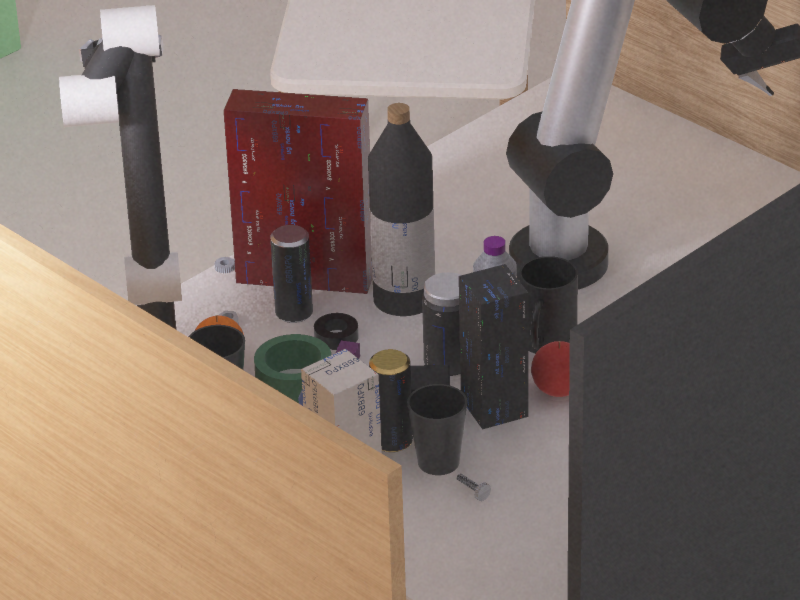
1. Camera-wise, the surface at (291, 273) or the surface at (226, 246), which is closer?
The surface at (291, 273)
2. dist the bottle at pixel (401, 215) to the jar at pixel (441, 321)?
0.17 meters
3. What's the distance from my viewpoint to the can at pixel (393, 398)?
3.63 meters
